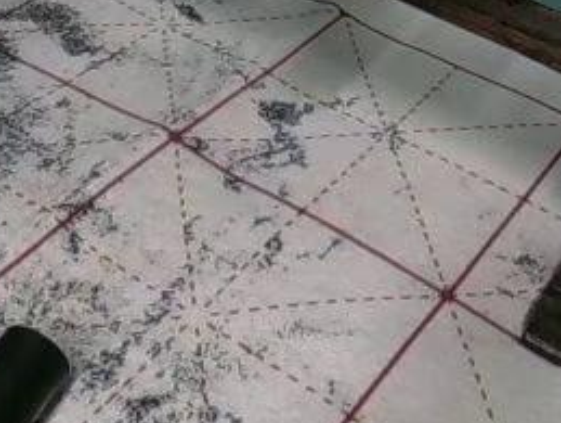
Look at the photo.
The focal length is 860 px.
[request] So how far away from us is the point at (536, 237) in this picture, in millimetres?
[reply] 253 millimetres.
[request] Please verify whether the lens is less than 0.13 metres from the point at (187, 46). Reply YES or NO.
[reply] NO
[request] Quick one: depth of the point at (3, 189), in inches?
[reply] Roughly 9.8 inches from the viewpoint.
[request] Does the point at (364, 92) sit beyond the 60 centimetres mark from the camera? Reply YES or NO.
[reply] NO
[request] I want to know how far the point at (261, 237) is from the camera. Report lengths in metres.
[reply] I'd estimate 0.244 metres.
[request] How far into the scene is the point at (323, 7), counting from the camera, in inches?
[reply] That's 13.1 inches.
